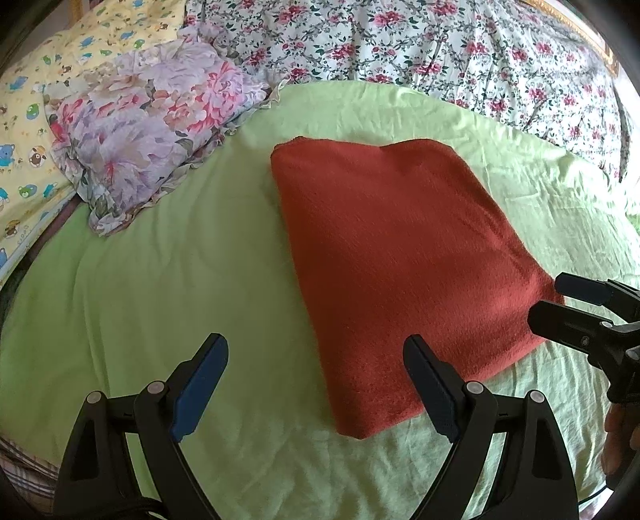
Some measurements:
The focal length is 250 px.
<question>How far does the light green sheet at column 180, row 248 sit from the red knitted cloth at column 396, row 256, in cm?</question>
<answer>21.9</answer>
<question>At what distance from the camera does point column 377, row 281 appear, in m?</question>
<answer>0.168</answer>
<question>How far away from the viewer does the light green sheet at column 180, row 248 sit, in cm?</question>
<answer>24.3</answer>
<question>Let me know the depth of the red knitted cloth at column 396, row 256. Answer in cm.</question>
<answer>17.9</answer>
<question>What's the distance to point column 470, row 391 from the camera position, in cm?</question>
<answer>6.6</answer>
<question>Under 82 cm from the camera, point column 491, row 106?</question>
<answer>yep</answer>
